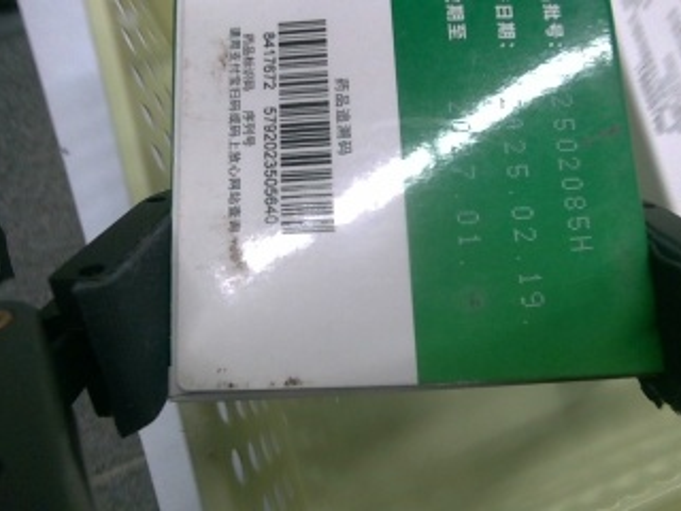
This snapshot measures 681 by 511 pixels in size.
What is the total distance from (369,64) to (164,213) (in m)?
0.046

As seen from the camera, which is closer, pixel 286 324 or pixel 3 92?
pixel 286 324

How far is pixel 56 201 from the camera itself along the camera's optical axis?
3.010 ft

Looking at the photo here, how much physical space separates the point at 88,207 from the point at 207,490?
0.491 feet

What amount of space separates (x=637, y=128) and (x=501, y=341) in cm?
8.2

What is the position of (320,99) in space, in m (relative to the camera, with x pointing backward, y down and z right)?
(-0.084, -0.028, -0.004)

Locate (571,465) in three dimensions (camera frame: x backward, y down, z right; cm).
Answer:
(-17.9, 8.4, 9.2)

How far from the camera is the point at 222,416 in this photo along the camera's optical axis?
124 millimetres

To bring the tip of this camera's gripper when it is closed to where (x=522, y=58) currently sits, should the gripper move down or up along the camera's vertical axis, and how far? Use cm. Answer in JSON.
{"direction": "up", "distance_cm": 3.2}

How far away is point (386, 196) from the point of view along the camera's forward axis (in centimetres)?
8.1

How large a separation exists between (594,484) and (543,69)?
16.9 cm

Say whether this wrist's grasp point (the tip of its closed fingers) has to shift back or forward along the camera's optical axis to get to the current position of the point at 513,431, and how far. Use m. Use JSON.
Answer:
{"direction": "forward", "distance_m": 0.075}

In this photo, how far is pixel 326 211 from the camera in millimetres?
81

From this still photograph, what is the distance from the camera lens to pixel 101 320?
69 mm

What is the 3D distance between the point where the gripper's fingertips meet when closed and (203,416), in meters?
0.061

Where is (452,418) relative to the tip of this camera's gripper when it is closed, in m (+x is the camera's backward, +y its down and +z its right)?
(-0.077, 0.070, 0.035)

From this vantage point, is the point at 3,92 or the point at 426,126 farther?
the point at 3,92

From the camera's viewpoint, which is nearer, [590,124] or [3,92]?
[590,124]

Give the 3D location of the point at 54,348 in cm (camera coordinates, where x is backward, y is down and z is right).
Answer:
(-6.9, 1.3, -4.1)

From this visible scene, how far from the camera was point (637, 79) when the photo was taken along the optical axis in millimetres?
118

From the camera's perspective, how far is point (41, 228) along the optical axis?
90.5 cm

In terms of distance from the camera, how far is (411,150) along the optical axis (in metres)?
0.082

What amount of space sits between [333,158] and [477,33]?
37 mm

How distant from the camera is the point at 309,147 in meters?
0.083

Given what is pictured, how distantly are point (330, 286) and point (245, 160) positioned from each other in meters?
0.027
